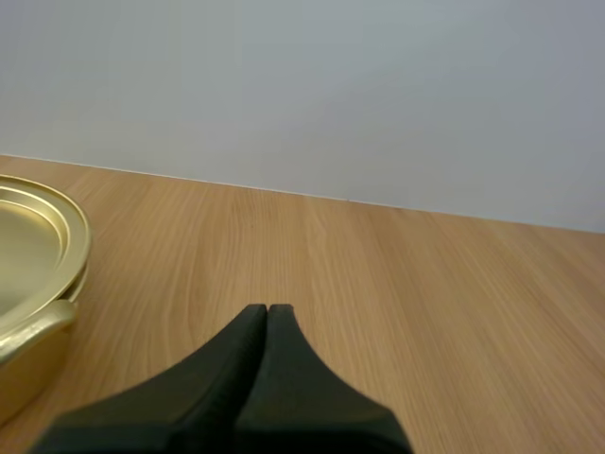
measured depth of the surface at (x=187, y=237): 376 mm
nearest to cam (the surface at (x=122, y=235)|the surface at (x=557, y=208)): The surface at (x=122, y=235)
farther target (the surface at (x=503, y=271), the surface at (x=437, y=319)): The surface at (x=503, y=271)
dist the surface at (x=503, y=271) to the surface at (x=268, y=100): 341 mm
distance from camera to the surface at (x=346, y=60): 414 mm
range to the surface at (x=268, y=100): 432 mm
